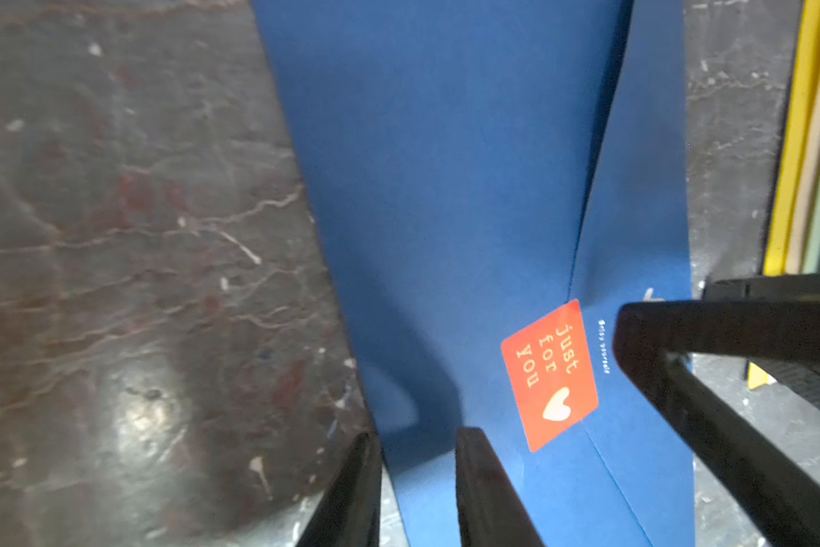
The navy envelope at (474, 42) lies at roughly 0.087 metres from the camera.
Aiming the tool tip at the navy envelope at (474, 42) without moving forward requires 0.013 metres to the right and 0.086 metres up.
